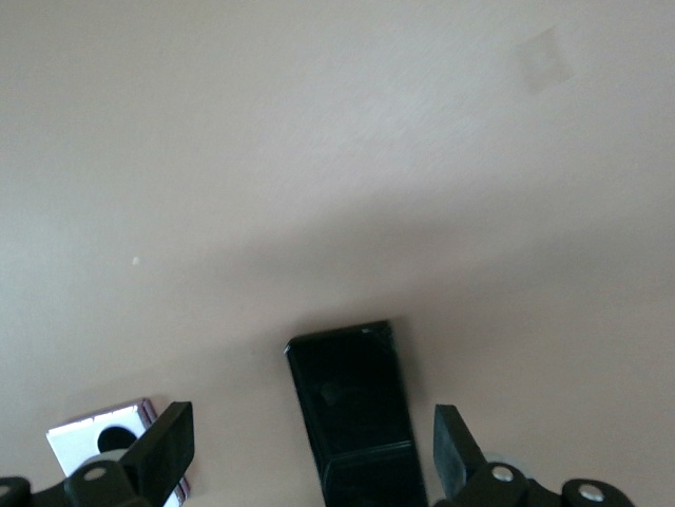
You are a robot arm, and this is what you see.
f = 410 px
Is the pale lilac-white phone @ (99, 443) on the gripper's right or left side?

left

If the end effector travels 6 cm straight along where it's pointed, does it stop short of the pale lilac-white phone @ (99, 443)? Return a boolean.

true

How far should the end effector advance along its axis to be level with the long black slab phone @ (352, 407), in centimeters?

10.1

The long black slab phone @ (352, 407) right of the gripper? Return a boolean.

true

